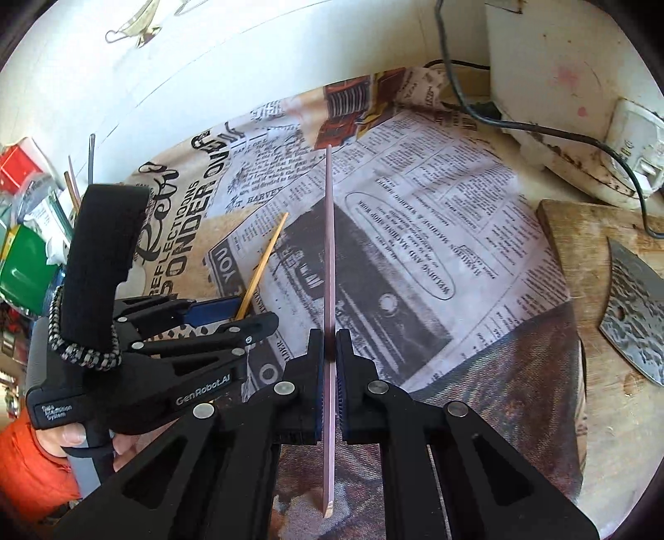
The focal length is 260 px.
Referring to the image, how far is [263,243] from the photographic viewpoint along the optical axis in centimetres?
24.7

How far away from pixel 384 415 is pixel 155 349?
0.11 meters

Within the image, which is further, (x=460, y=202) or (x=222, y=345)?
(x=460, y=202)

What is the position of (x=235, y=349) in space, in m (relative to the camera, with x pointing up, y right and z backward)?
(-0.041, -0.049, -0.131)

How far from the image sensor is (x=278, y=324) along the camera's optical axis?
198 millimetres

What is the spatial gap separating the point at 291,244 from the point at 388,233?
8.7 centimetres

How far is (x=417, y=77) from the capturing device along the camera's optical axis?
0.759 ft

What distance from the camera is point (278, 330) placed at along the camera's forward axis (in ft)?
0.65

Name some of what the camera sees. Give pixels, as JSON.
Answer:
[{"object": "pink stick", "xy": [329, 258]}]

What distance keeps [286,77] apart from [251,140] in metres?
0.12

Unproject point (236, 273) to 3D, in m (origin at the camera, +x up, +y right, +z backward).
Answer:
(0.001, -0.087, -0.243)

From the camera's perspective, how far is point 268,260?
9.12 inches

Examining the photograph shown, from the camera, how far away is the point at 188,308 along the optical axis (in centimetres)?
17.1

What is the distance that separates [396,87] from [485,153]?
15.5cm

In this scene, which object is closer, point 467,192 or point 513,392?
point 513,392

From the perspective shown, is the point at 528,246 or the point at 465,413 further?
the point at 528,246

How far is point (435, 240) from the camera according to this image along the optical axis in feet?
0.61

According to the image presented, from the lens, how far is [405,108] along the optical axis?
0.926ft
